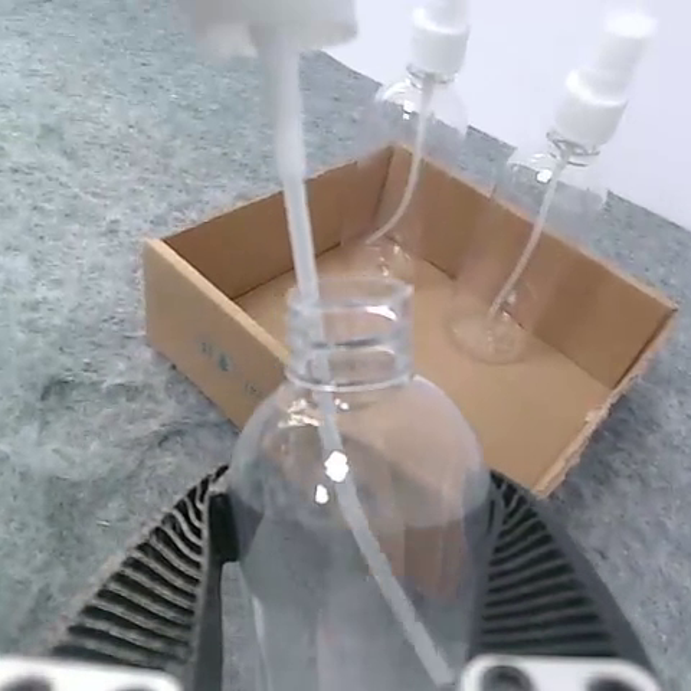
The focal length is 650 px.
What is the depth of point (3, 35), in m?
0.43
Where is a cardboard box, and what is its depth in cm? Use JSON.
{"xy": [228, 315], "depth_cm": 21.2}
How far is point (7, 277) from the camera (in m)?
0.28
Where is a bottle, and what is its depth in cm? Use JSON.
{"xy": [363, 526], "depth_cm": 10.0}
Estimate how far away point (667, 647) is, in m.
0.23
